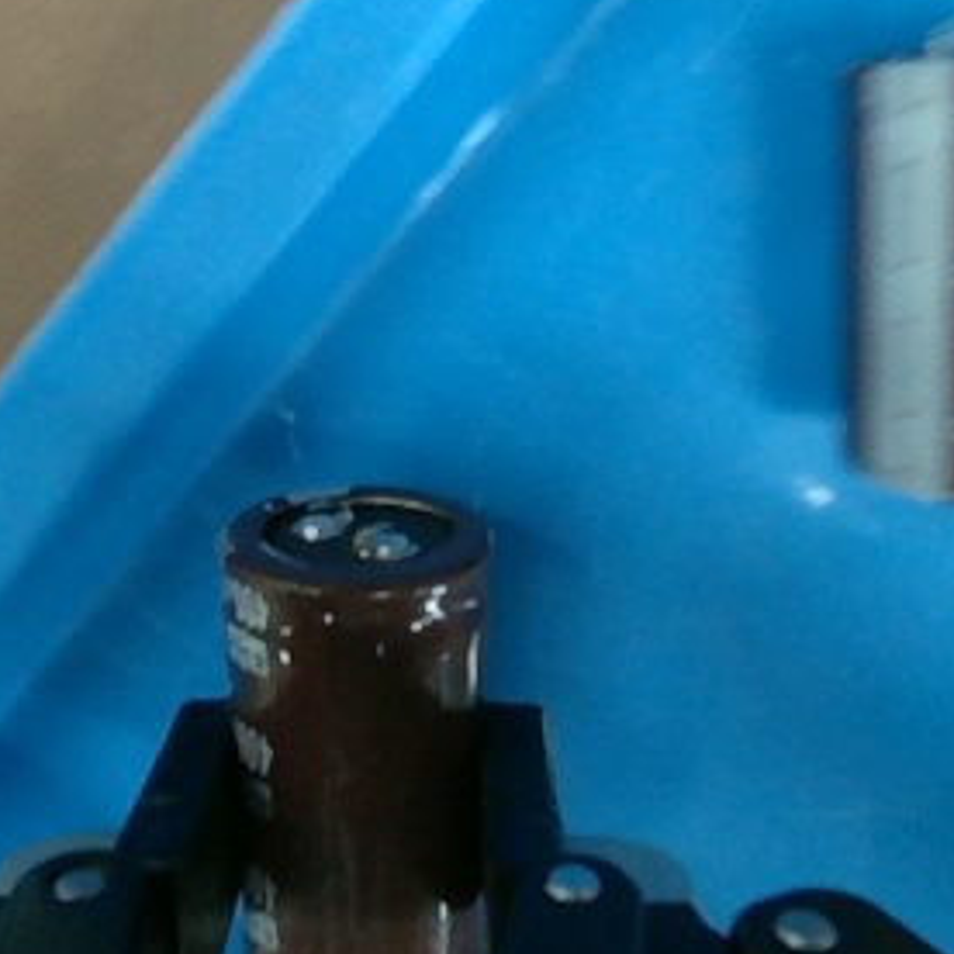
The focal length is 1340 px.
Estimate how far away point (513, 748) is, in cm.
14.8
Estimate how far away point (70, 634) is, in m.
0.173
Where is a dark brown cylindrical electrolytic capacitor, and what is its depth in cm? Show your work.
Position in the image: (350, 585)
Edge pixels: (247, 789), (478, 789)
Span in pixels = 478 - 247 = 231 px
Actual span ~ 2.5 cm
Distance from the camera = focal length * actual span / span in pixels = 1340 * 2.5 / 231 = 14.5 cm
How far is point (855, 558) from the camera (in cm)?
17.0
